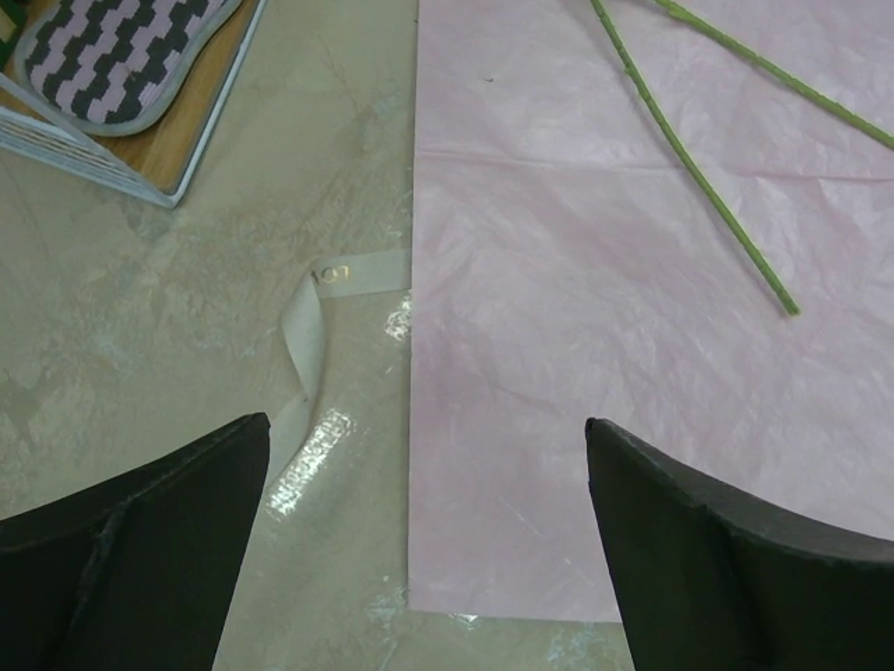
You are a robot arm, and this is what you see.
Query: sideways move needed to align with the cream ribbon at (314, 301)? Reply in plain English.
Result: About 7.1 cm left.
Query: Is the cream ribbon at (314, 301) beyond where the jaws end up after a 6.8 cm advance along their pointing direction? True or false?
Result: True.
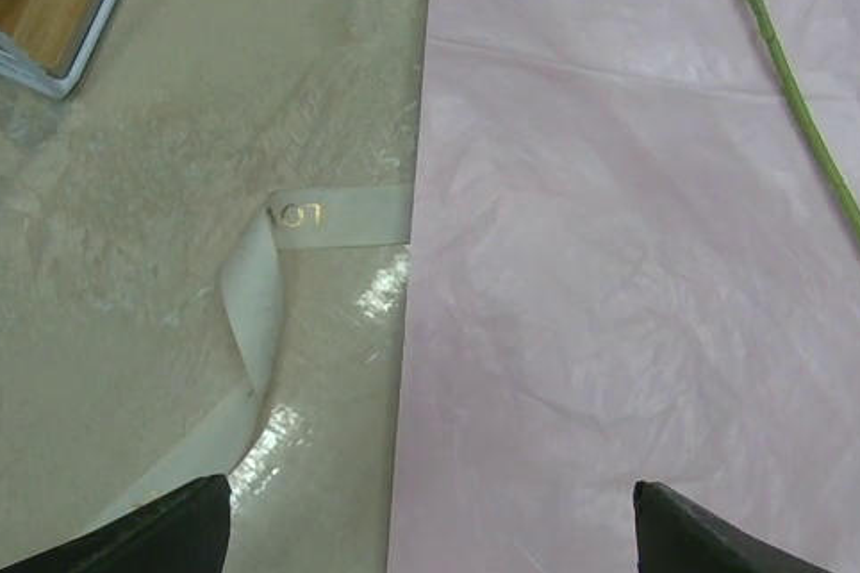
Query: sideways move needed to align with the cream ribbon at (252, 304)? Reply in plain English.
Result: About 7.5 cm left.
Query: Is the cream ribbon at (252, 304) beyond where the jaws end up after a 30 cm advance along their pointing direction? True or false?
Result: False.
